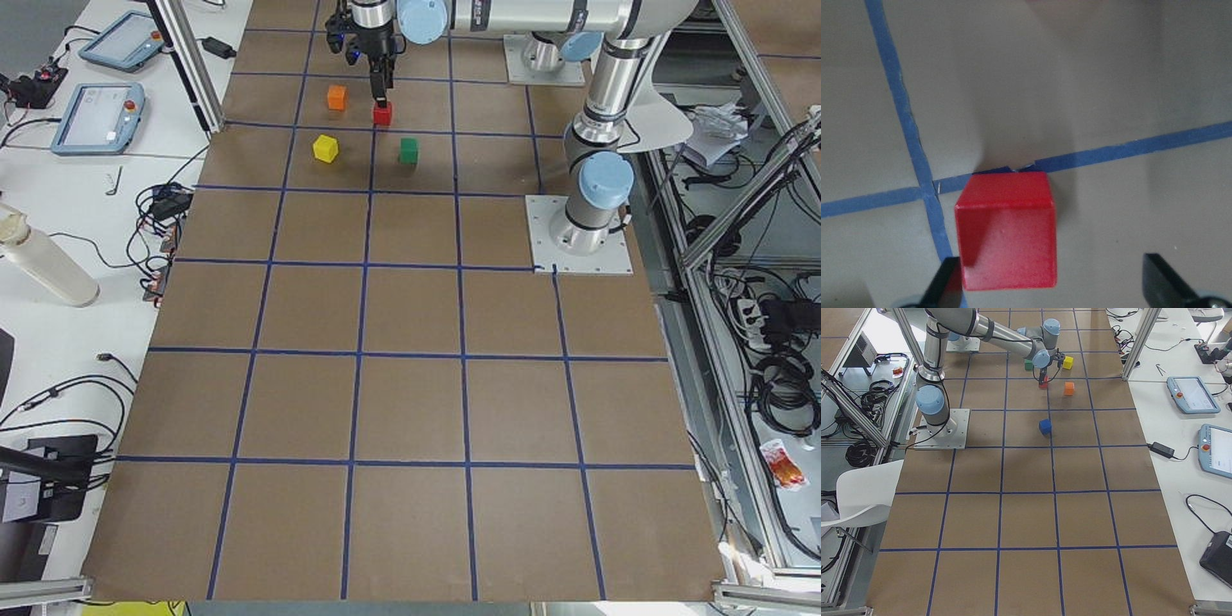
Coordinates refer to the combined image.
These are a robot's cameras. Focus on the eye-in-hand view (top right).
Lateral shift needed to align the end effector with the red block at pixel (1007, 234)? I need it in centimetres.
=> 2.1 left
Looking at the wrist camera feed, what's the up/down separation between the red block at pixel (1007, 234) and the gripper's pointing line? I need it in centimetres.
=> 1.9 up
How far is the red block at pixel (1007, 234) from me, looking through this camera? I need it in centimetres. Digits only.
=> 14.8
